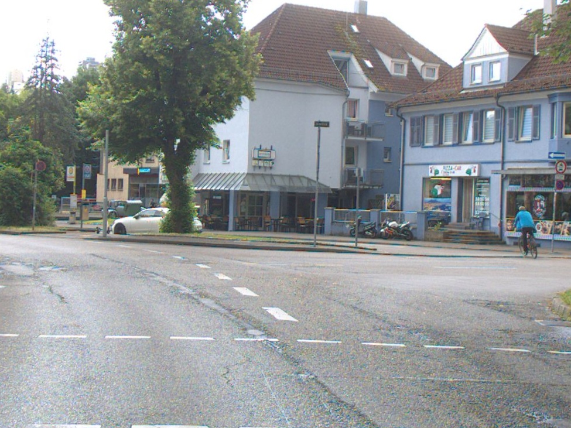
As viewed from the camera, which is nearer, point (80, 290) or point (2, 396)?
point (2, 396)

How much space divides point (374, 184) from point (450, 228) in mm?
10627

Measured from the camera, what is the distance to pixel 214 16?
36497 millimetres

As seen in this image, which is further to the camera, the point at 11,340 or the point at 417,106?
the point at 417,106

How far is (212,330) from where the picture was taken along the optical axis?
1093 cm

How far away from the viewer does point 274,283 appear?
1797 cm

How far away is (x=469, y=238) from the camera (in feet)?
156

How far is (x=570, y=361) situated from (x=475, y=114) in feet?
135

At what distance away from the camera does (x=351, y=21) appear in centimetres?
6575

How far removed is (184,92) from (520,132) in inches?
748

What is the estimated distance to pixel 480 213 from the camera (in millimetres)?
49961

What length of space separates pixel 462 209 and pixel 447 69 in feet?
57.6

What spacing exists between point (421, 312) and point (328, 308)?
136 centimetres

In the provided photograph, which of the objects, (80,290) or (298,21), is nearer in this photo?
(80,290)

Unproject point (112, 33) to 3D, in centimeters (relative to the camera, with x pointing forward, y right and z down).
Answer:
(3767, -698, -691)

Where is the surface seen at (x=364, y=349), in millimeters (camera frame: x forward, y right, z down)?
(9994, 827, 1349)

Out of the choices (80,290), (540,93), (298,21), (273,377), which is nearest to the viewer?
(273,377)

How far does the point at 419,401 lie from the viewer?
739 centimetres

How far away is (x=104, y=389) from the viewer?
738 centimetres

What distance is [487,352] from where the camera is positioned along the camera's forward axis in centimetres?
1019

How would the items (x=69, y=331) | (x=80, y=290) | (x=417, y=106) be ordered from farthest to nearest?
1. (x=417, y=106)
2. (x=80, y=290)
3. (x=69, y=331)

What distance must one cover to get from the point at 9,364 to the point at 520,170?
40.2 metres

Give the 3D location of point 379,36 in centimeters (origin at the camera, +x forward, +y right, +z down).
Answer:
(6572, 653, -1174)
